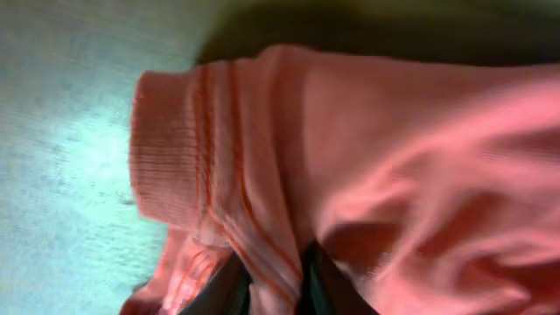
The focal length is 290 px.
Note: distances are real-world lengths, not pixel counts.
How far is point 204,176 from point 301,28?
51 millimetres

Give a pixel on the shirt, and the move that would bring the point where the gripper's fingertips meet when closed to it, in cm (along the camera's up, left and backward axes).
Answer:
(394,149), offset (3.6, -3.5, 1.0)

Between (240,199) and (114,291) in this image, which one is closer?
(240,199)

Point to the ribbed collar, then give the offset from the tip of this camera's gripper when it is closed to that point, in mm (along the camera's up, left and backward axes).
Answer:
[167,149], offset (36, 32, 12)

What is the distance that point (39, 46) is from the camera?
9.1 cm

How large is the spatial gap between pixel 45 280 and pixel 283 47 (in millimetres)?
189

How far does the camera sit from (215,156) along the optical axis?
0.270ft

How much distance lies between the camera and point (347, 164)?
0.086 metres

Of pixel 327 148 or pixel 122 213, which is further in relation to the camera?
pixel 122 213

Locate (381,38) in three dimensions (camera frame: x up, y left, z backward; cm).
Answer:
(3.4, -2.8, -8.0)

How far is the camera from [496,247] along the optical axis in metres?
0.109

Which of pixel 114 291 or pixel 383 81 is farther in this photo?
pixel 114 291

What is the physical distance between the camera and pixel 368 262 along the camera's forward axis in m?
0.104

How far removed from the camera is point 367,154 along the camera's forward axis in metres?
0.085

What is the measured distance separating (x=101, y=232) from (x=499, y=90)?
167 millimetres

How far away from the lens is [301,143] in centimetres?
8.5

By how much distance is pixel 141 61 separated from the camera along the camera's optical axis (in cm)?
9.0

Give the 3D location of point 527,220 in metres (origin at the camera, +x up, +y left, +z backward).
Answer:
(-0.023, -0.090, -0.103)

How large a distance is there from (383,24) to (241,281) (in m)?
0.080
